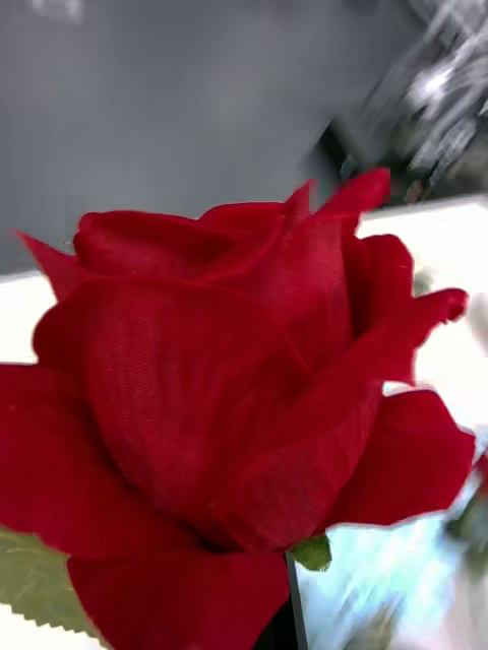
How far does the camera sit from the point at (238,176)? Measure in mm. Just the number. 1947
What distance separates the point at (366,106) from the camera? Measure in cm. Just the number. 311.0
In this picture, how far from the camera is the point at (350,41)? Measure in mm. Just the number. 3727
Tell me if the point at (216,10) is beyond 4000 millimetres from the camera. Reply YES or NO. NO
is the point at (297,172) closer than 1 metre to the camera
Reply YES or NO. NO
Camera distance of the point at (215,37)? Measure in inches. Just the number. 99.6
